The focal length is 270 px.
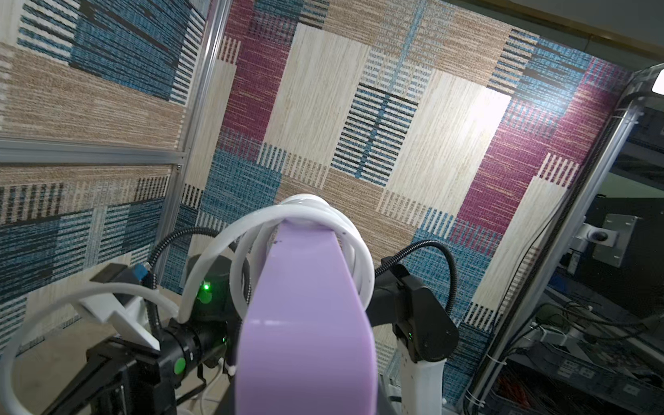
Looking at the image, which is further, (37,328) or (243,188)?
(243,188)

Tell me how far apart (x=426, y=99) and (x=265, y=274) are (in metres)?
0.723

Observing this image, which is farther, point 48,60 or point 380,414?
point 48,60

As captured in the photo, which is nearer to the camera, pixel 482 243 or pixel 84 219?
pixel 84 219

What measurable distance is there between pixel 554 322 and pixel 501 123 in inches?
22.44

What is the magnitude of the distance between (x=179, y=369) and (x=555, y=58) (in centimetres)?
94.6

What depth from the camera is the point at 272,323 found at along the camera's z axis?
0.235 feet

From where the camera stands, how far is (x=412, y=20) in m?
0.682

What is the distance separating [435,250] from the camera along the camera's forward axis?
0.772 metres

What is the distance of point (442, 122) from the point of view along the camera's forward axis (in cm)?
71.8

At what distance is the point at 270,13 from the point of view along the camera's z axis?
69.9cm

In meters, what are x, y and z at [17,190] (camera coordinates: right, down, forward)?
(-0.496, -0.025, 0.374)

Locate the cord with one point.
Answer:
(304, 210)

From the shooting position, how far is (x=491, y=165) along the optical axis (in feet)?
2.422

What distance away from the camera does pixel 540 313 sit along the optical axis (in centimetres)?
85.9

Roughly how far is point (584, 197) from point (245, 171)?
34.44 inches

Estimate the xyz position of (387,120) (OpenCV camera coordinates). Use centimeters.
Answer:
(13.9, -21.2, 71.8)

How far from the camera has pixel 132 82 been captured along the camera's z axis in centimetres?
51.4
